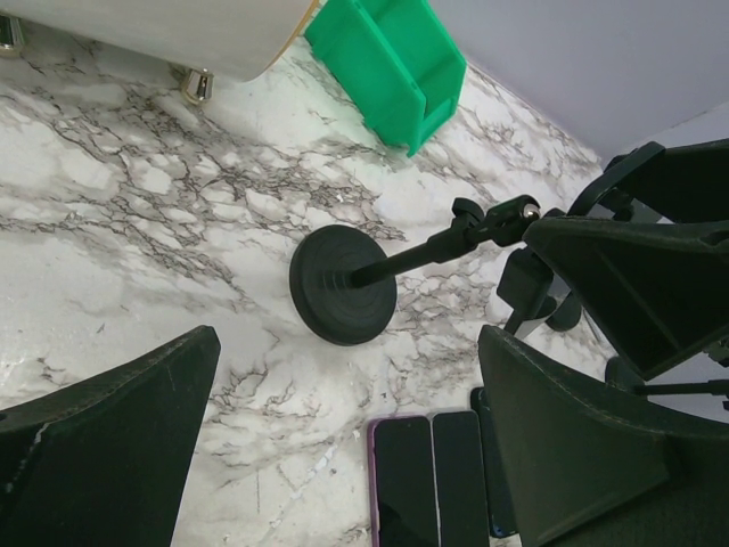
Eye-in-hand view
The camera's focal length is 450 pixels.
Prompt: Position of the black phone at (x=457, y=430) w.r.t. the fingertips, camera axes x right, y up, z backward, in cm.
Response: [9.6, -13.3, -29.9]

